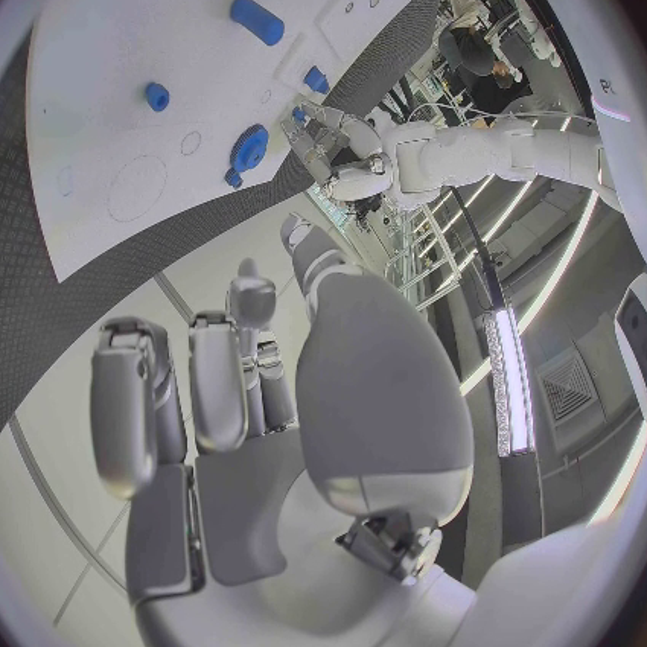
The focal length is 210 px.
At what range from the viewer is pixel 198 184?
0.671ft

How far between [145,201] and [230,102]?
0.398ft

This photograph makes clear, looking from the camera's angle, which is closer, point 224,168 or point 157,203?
point 157,203

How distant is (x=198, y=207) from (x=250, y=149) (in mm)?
105

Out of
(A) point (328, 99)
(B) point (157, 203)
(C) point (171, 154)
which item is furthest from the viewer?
(A) point (328, 99)

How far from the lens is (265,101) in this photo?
7.06 inches

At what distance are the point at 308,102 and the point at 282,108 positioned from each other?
0.042 metres

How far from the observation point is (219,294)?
42.35 inches

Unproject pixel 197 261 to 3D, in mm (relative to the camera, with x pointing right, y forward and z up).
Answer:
(-730, 1017, 287)

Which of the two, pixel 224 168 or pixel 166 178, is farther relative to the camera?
pixel 224 168

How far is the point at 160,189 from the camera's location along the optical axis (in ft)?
0.499

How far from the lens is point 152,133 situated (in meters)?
0.098

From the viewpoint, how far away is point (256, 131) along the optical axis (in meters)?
0.204

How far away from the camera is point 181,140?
13.1cm

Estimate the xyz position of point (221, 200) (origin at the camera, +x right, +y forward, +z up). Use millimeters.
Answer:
(-166, 285, 164)

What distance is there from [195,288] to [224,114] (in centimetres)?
102.5

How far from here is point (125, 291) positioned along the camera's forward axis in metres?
0.210

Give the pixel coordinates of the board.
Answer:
(124,37)
